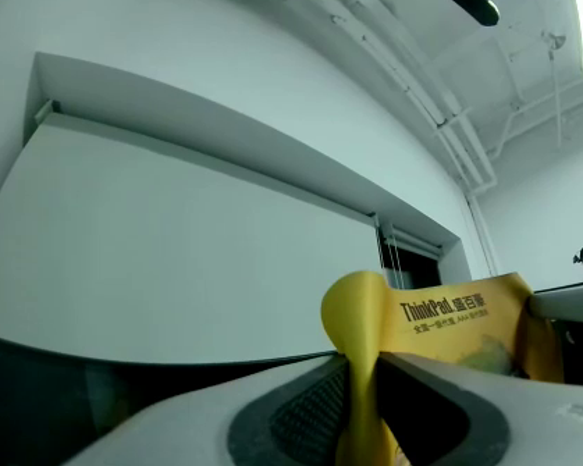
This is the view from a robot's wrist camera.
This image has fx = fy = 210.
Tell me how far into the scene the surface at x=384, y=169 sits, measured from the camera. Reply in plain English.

The camera is separated from the surface at x=384, y=169 by 88.2 cm.

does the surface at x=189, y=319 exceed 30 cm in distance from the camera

yes

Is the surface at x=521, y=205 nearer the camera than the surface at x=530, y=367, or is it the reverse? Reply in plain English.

Of the surface at x=521, y=205 and the surface at x=530, y=367, the shallower in depth is the surface at x=530, y=367.

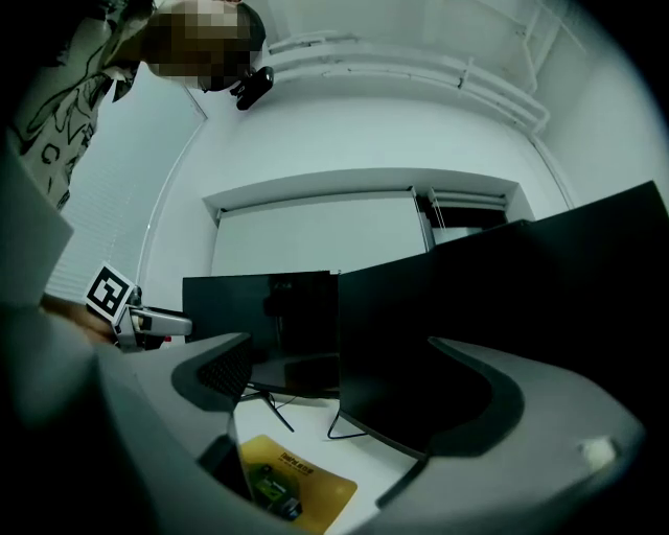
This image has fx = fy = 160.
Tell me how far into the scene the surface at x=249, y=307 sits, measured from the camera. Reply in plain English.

The camera is separated from the surface at x=249, y=307 by 42.5 cm.

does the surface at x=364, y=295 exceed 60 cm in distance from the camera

no

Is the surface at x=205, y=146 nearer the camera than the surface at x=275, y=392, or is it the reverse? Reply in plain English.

Of the surface at x=205, y=146 and the surface at x=275, y=392, the shallower in depth is the surface at x=275, y=392.

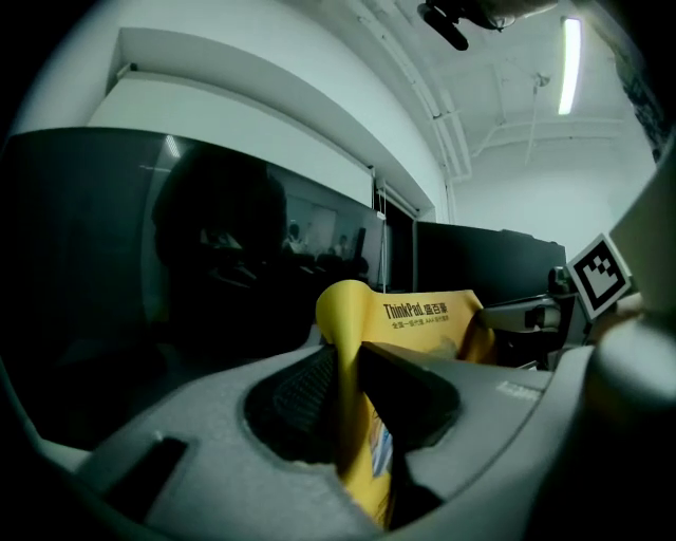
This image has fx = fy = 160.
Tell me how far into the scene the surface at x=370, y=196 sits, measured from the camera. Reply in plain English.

The camera is separated from the surface at x=370, y=196 by 86.1 cm.

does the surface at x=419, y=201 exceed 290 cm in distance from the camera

no

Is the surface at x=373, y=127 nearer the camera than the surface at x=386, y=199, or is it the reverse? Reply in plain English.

Of the surface at x=373, y=127 and the surface at x=386, y=199, the shallower in depth is the surface at x=373, y=127.

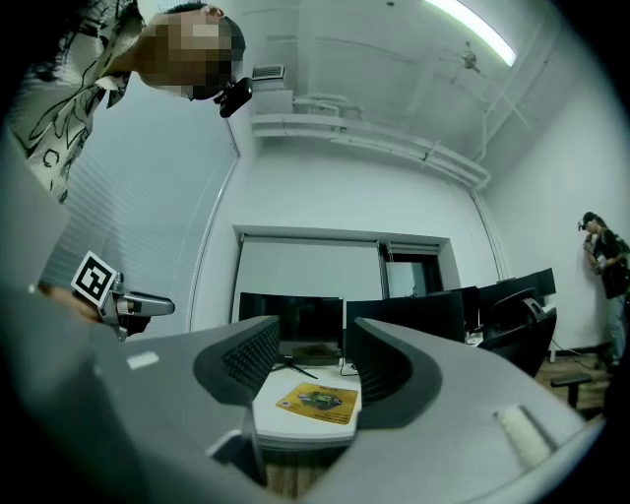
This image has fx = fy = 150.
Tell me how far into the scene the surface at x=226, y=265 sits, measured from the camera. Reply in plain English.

The camera is separated from the surface at x=226, y=265 by 110.3 cm.

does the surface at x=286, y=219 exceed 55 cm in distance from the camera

yes

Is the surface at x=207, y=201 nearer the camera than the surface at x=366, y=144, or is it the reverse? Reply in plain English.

Of the surface at x=207, y=201 and the surface at x=366, y=144, the shallower in depth is the surface at x=207, y=201.

